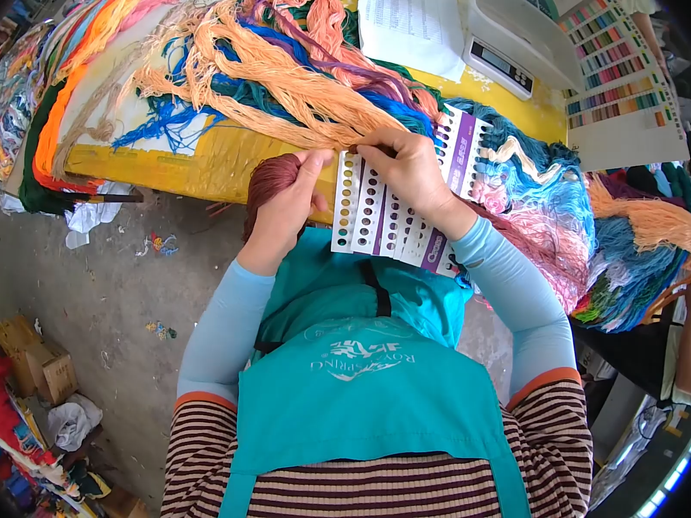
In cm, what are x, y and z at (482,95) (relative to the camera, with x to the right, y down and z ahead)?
(24.5, -28.6, 36.0)

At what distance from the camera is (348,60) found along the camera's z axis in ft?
1.043

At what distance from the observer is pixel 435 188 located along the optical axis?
28.1cm

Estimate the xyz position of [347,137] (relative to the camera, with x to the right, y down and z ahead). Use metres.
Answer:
(0.003, -0.163, 0.332)

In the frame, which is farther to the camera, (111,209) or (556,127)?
(111,209)

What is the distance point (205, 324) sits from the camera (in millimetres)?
282

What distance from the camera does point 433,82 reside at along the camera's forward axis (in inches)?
13.77

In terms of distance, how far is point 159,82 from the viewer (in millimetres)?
283

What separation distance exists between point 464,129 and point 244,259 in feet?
1.130

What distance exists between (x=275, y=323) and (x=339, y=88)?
394 millimetres

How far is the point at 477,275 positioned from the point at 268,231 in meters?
0.252

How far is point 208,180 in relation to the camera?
0.331 m

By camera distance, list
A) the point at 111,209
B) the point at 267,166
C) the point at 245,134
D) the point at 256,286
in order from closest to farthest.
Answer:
the point at 267,166 < the point at 256,286 < the point at 245,134 < the point at 111,209

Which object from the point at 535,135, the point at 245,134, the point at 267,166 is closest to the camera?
the point at 267,166

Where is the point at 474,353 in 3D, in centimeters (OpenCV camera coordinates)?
(63.7, 46.6, 114.6)

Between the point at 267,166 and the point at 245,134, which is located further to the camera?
the point at 245,134

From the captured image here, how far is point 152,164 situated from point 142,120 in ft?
0.312

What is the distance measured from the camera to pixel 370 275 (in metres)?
0.543

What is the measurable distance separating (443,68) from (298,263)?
450 mm

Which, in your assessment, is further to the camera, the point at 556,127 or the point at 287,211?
the point at 556,127

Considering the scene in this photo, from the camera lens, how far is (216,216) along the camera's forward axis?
97.8 centimetres

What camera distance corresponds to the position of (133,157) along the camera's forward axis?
312 millimetres

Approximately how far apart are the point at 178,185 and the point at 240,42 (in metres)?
0.254
